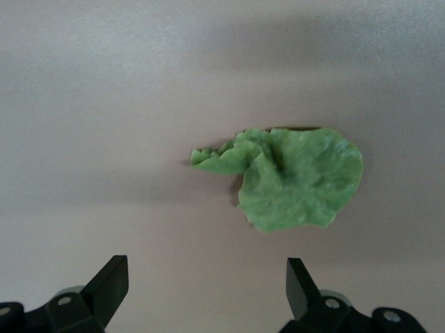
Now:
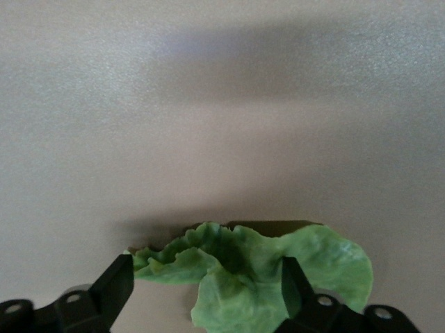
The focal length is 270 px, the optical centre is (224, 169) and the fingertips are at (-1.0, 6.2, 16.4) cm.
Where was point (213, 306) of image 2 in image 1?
[254, 184]
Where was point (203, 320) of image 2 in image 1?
[246, 197]
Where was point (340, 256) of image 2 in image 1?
[341, 152]
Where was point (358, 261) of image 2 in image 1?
[353, 155]
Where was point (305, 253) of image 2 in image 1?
[318, 150]
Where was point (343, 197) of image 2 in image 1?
[345, 110]
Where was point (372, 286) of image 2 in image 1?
[362, 175]
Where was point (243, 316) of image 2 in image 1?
[275, 190]
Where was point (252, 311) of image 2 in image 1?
[281, 189]
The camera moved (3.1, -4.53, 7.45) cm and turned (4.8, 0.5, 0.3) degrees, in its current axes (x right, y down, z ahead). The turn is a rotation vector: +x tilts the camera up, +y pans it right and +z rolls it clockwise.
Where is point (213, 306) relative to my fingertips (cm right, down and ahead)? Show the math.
Match in image 1: (254, 184)
Lens distortion: small
With the camera's turn undone = (254, 184) rotated by (-4.8, -0.5, -0.3) degrees = (252, 207)
Parallax in y = 207 − 306 = -99 px
Pixels from centre = 207 − 169 = 38 px
Depth = (focal length × move down − pixels from centre × move ahead) / parallax = (270 × (-4.53) − 38 × 7.45) / (-99) = (-1223.1 − 283.1) / (-99) = -1506.2 / (-99) = 15.2 cm
Right of the camera = (x − centre x) × depth / focal length = (213 − 224) × 15.2 / 270 = -0.6 cm
Down from the camera = (y − centre y) × depth / focal length = (306 − 169) × 15.2 / 270 = 7.7 cm
Offset = (right, down, depth) − fingertips = (-0.6, 7.7, 15.2) − (-1.0, 6.2, 16.4) = (0.4, 1.5, -1.2) cm
Between the fingers? maybe
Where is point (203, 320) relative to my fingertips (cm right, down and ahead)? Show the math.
Match in image 1: (246, 197)
Lens distortion: small
With the camera's turn undone = (246, 197) rotated by (-4.8, -0.5, -0.3) degrees = (244, 220)
Parallax in y = 220 − 320 = -100 px
Pixels from centre = 220 − 169 = 51 px
Depth = (focal length × move down − pixels from centre × move ahead) / parallax = (270 × (-4.53) − 51 × 7.45) / (-100) = (-1223.1 − 379.95) / (-100) = -1603.05 / (-100) = 16.0 cm
Right of the camera = (x − centre x) × depth / focal length = (203 − 224) × 16.0 / 270 = -1.2 cm
Down from the camera = (y − centre y) × depth / focal length = (320 − 169) × 16.0 / 270 = 8.9 cm
Offset = (right, down, depth) − fingertips = (-1.2, 8.9, 16.0) − (-1.0, 6.2, 16.4) = (-0.2, 2.7, -0.4) cm
Between the fingers? no
